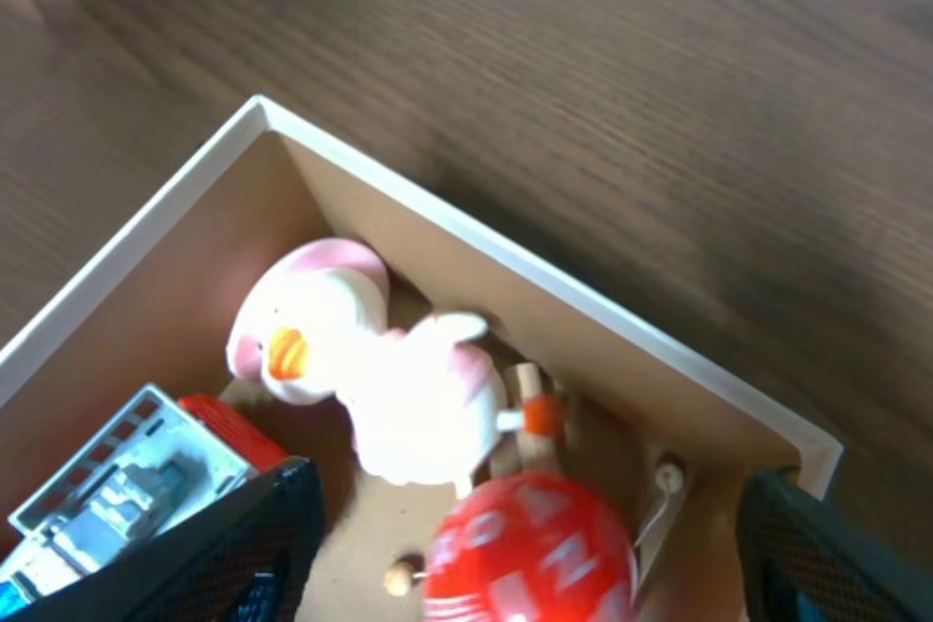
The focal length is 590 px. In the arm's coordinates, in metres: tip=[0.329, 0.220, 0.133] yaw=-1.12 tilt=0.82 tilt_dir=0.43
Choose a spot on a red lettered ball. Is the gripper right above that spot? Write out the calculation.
Red lettered ball: pixel (530, 559)
Where the gripper would land: (517, 519)
Offset right in the image ≈ 0.003 m
Offset up in the image ≈ -0.009 m
Image right, in the arm's axes = (cos(yaw), sin(yaw)) = (cos(-1.12), sin(-1.12)) = (0.436, -0.900)
Image up, in the arm's axes = (-sin(yaw), cos(yaw)) = (0.900, 0.436)
Move = offset right × image right + offset up × image up = 0.003 × (0.436, -0.900) + (-0.009) × (0.900, 0.436) = (-0.007, -0.007) m
Goal = tip + move = (0.329, 0.220) + (-0.007, -0.007) = (0.322, 0.213) m
Distance to move = √((-0.007)² + (-0.007)²) = 0.010 m
Lined up (within 0.02 m)? 0.010 < 0.02, so yes
